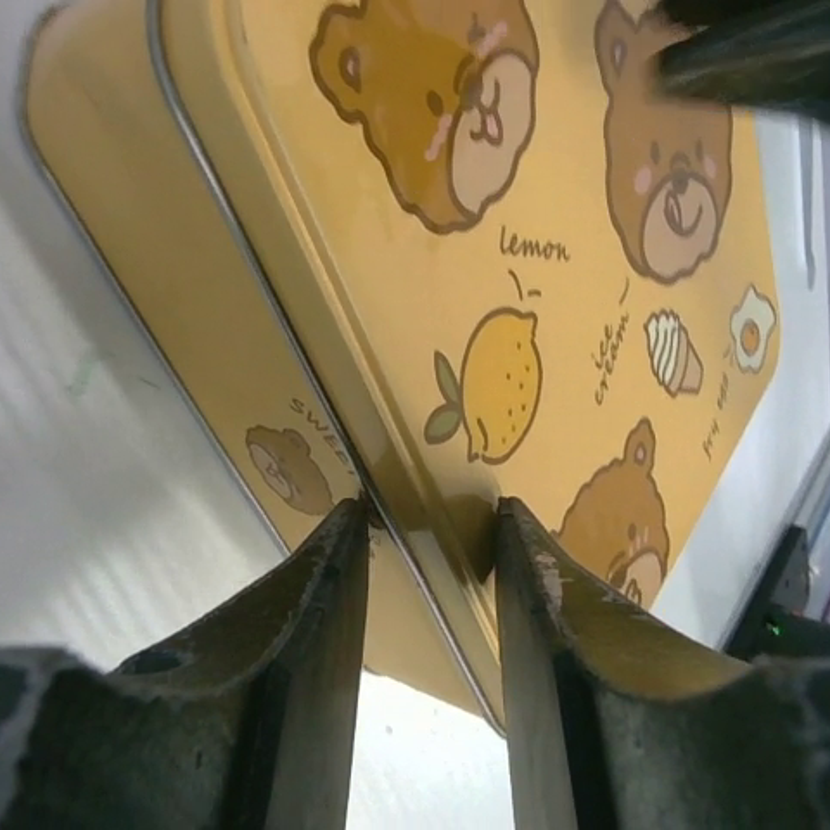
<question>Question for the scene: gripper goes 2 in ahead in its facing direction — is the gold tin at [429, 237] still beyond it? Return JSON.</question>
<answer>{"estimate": false}</answer>
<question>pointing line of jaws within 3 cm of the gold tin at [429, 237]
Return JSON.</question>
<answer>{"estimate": false}</answer>
